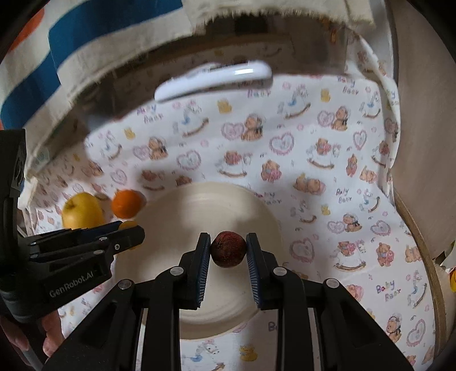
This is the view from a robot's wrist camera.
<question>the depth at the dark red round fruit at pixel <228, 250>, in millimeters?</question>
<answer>About 109 mm</answer>
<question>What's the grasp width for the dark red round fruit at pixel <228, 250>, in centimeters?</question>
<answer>About 2.3 cm</answer>
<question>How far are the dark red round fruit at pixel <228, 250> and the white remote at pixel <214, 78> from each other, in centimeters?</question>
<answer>About 16.6 cm</answer>
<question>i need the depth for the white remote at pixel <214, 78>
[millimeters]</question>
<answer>About 158 mm</answer>
